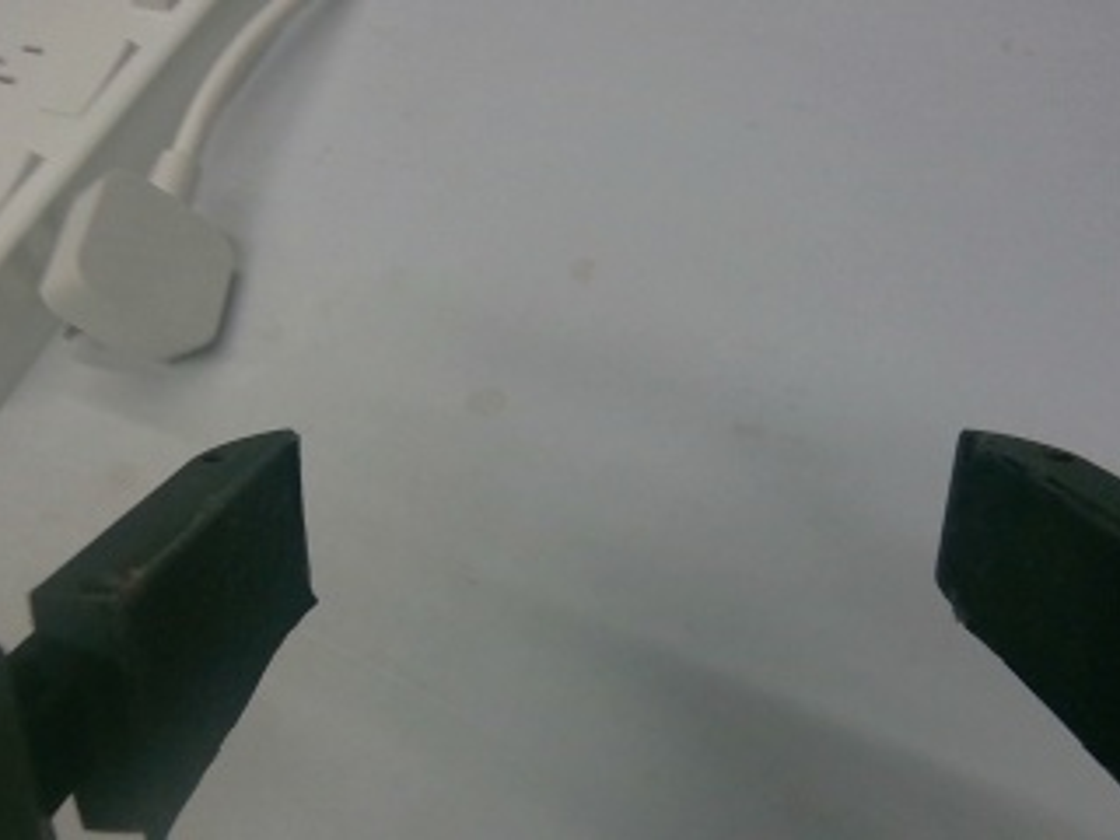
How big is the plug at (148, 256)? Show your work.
True size ~ 3.9 cm
Opposite edges: (113, 348), (171, 198)
Size in the image = sqrt((171 - 113)**2 + (348 - 198)**2) = 161 px
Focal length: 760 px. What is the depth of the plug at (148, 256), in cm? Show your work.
Depth = focal length * true size / size in the image = 760 * 3.9 / 161 = 18.4 cm
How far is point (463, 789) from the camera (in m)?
0.14
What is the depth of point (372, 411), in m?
0.18
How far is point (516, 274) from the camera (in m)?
0.19
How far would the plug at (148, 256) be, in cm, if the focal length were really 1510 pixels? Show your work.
Depth = focal length * true size / size in the image = 1510 * 3.9 / 161 = 36.6 cm
